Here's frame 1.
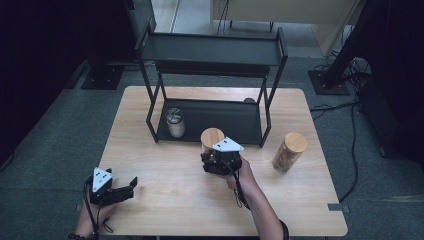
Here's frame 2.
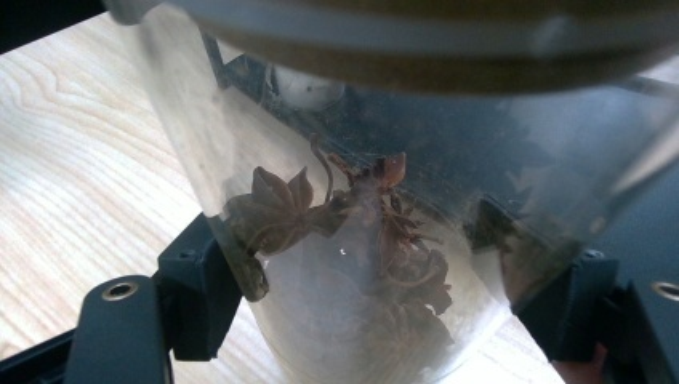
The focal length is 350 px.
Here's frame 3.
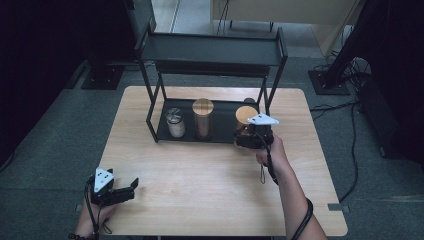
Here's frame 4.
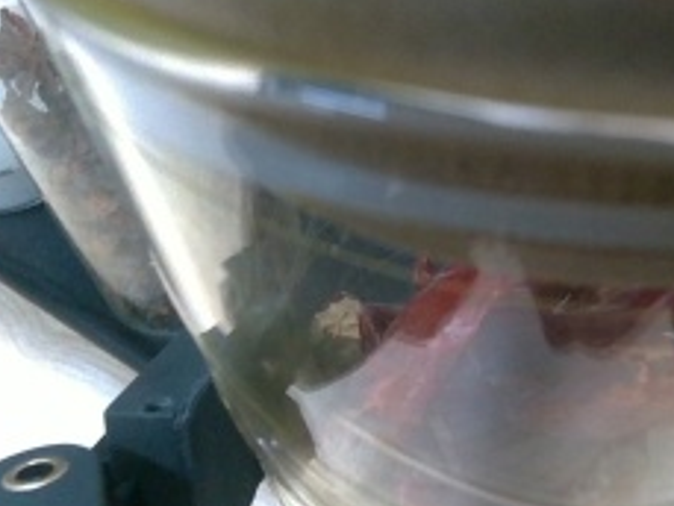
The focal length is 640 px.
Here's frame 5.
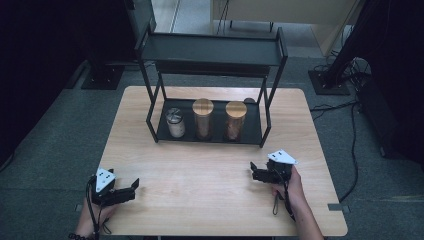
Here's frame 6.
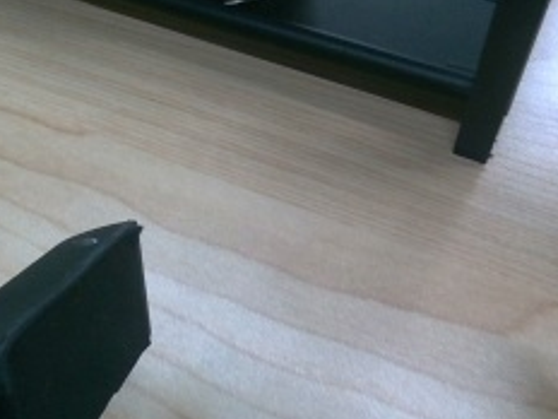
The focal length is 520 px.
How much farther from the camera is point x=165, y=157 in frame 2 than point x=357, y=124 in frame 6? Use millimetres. 81 millimeters
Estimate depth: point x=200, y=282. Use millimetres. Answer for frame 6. 126 millimeters
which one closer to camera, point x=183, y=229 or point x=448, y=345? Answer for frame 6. point x=448, y=345
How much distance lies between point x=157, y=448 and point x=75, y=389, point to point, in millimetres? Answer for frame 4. 174 millimeters
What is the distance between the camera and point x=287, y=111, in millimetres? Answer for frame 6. 159 millimeters
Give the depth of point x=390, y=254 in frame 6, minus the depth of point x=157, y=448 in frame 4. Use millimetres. 55 millimeters
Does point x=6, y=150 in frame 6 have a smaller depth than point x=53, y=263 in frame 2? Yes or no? yes
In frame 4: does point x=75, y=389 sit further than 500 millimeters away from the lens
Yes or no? no
